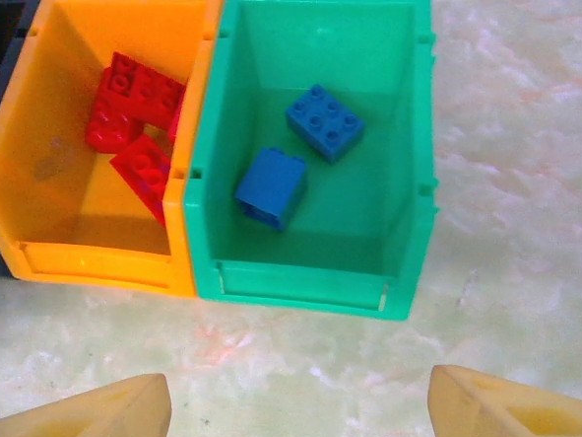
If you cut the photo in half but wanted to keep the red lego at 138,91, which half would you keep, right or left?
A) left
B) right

A)

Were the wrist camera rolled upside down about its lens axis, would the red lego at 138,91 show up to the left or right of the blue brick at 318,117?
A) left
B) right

B)

